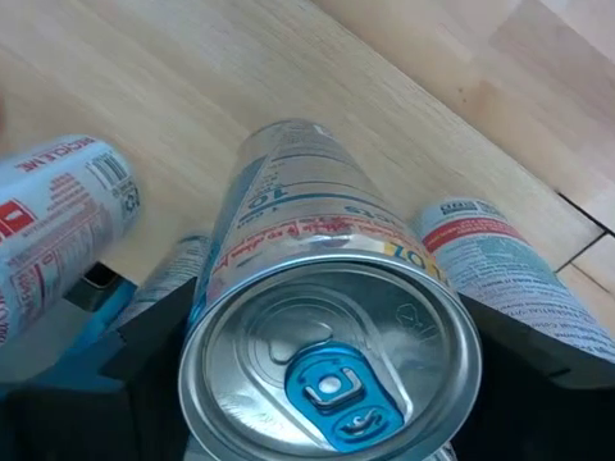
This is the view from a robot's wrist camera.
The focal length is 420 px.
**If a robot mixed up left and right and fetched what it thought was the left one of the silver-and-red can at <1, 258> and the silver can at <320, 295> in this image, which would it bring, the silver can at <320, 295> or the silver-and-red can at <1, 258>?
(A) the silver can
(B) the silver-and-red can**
(A)

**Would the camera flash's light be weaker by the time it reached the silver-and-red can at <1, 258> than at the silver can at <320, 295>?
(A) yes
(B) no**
(A)

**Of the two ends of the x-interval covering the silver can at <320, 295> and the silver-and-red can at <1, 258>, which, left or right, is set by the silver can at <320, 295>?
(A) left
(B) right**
(B)

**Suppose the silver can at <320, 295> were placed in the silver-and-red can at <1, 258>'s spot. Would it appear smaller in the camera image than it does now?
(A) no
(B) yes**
(B)

